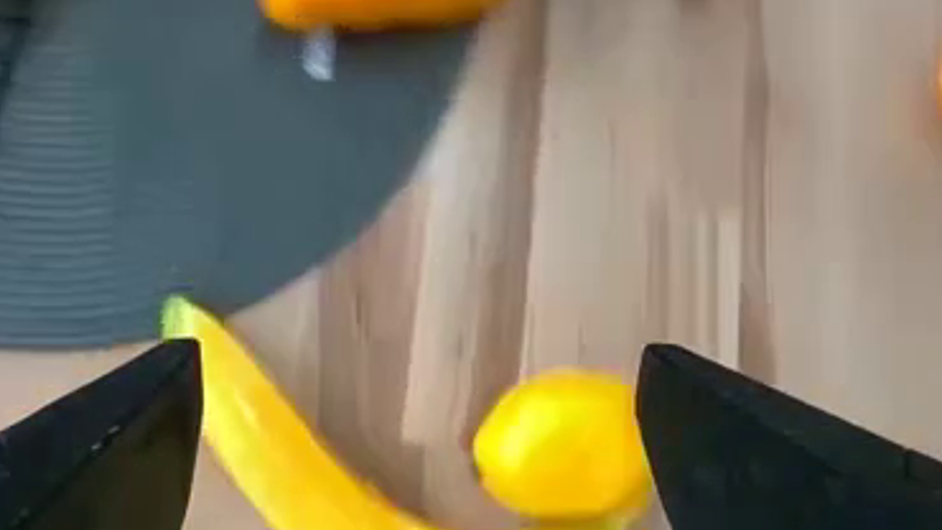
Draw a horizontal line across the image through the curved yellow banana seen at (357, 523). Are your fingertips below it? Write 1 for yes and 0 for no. 0
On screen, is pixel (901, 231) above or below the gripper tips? above
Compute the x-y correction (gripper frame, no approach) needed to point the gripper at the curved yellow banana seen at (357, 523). 0.012 m left, 0.135 m down
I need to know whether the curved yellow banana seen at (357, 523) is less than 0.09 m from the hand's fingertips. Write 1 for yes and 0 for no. 0
